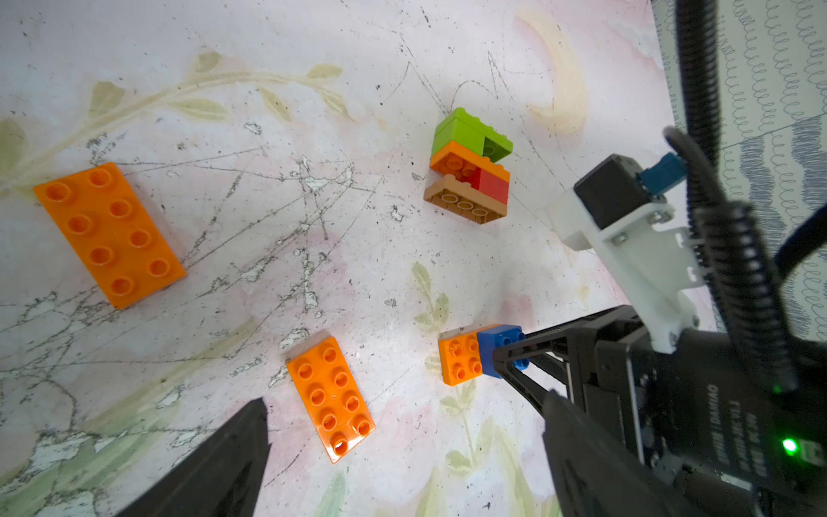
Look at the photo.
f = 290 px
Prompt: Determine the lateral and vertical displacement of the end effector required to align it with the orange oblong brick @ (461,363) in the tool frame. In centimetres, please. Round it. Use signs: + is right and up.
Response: 4, -9

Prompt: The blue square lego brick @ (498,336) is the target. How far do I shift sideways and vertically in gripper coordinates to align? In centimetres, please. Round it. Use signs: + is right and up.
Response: 7, -7

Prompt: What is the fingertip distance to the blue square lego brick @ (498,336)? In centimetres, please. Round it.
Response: 15

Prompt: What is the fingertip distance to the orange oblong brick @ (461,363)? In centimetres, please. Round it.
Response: 14

